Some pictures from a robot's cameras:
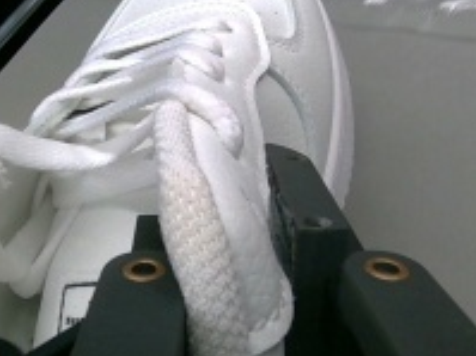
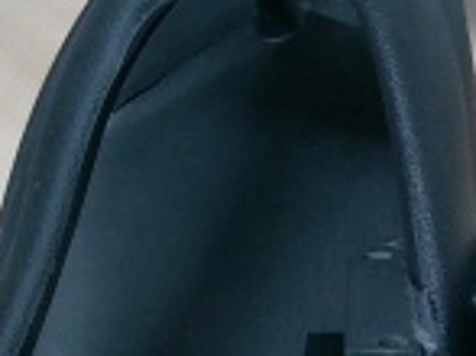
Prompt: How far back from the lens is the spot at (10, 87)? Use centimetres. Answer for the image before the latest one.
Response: Approximately 31.7 cm.

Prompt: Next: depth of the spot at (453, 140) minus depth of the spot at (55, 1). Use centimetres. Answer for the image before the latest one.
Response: Approximately -14.0 cm.

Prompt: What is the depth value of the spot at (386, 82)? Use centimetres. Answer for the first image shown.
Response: Approximately 24.9 cm.

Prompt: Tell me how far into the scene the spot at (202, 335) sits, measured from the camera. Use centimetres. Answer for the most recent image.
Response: Approximately 16.5 cm.

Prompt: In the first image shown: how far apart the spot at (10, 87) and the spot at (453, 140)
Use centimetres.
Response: Approximately 25.5 cm.

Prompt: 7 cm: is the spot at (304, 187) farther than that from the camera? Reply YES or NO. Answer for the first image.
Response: YES.

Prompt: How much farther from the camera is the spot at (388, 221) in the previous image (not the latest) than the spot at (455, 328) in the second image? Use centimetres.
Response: 12.3 cm.

